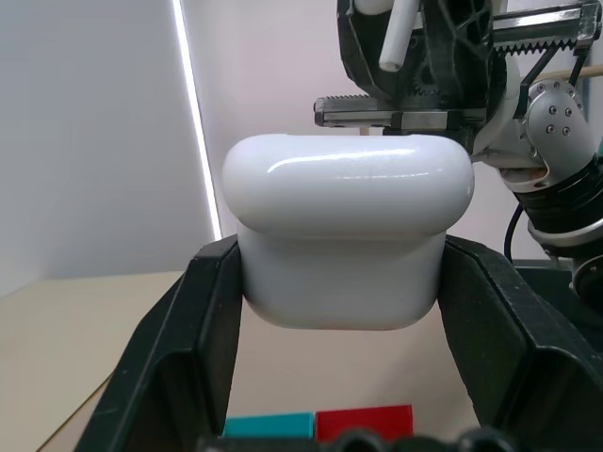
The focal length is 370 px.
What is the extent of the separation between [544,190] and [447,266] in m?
0.21

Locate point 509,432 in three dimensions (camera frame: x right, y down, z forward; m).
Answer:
(0.037, 0.036, 0.065)

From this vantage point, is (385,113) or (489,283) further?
(385,113)

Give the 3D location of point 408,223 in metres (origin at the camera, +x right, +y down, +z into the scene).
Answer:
(0.022, -0.001, 0.074)

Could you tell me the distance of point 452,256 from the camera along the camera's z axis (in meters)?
0.09

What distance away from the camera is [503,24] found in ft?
0.40

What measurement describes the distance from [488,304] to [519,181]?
22.4cm

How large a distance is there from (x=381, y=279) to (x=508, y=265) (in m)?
0.03

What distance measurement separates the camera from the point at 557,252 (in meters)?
0.28

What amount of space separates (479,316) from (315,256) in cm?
3.7

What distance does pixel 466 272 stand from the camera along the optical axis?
79 millimetres

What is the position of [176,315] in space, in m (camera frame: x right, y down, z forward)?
(-0.021, 0.015, 0.064)

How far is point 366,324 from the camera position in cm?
9.0

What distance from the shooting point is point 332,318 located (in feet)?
0.29

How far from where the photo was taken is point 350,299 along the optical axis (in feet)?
0.29

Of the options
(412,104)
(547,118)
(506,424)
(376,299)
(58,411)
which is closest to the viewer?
(506,424)

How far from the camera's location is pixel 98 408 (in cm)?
5.5

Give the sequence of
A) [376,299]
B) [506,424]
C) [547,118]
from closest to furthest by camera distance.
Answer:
[506,424] < [376,299] < [547,118]

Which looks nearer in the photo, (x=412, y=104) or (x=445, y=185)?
(x=445, y=185)

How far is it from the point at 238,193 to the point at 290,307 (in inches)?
1.31

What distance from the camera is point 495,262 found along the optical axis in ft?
0.24

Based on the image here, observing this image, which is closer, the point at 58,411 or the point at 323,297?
the point at 323,297
